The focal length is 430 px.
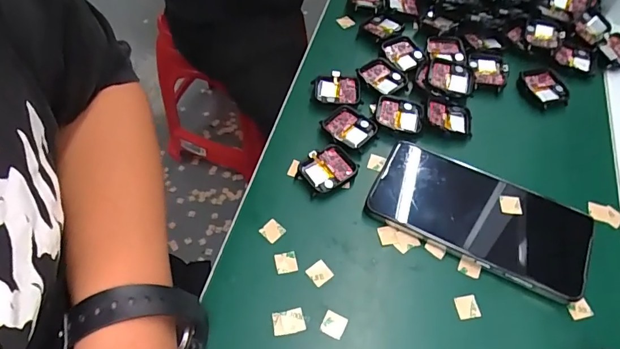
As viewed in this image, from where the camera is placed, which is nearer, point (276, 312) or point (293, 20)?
point (276, 312)

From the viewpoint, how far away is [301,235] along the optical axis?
1.101 ft

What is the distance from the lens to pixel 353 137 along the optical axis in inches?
14.94

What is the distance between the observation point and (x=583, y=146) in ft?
1.346

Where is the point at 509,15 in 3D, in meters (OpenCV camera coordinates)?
(0.213, -0.170, 0.462)

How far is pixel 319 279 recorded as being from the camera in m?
0.317

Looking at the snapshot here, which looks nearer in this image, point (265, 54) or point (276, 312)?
point (276, 312)

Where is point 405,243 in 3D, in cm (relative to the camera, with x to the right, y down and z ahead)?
(7.4, 5.3, 33.3)

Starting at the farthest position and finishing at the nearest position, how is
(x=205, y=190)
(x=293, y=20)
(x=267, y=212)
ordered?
1. (x=205, y=190)
2. (x=293, y=20)
3. (x=267, y=212)

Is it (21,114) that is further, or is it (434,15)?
(434,15)

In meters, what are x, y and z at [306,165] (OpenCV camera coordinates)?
(-0.003, -0.007, 0.361)

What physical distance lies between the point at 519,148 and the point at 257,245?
265 mm

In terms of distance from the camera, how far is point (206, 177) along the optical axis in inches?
47.68

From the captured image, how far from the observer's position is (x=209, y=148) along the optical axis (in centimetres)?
111.4

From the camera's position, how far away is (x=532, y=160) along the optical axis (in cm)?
41.7

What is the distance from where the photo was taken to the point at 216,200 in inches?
45.97

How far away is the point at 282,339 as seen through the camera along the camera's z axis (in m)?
0.294

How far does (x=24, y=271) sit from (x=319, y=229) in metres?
0.196

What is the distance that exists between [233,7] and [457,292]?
58.8 cm

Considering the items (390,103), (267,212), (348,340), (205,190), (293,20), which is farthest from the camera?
(205,190)

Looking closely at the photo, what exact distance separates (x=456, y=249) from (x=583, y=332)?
0.101m

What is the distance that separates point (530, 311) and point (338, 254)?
143 millimetres

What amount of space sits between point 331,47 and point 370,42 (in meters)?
0.042
